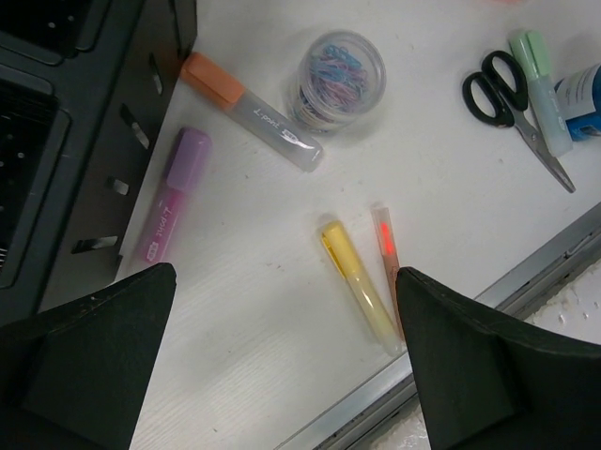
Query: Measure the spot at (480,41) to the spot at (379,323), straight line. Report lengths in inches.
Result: 10.5
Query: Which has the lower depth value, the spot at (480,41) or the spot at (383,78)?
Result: spot at (383,78)
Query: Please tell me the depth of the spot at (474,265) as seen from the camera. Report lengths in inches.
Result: 12.9
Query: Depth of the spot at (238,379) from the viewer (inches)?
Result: 10.9
